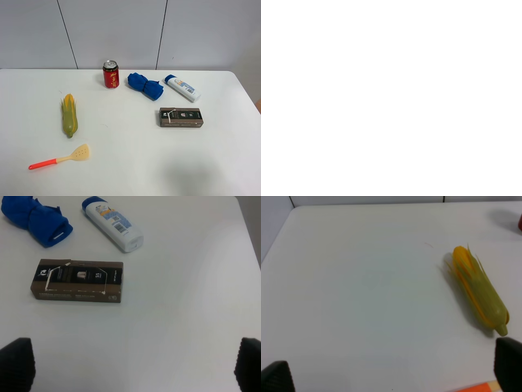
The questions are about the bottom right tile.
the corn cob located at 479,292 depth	0.415 m
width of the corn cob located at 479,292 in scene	0.048 m
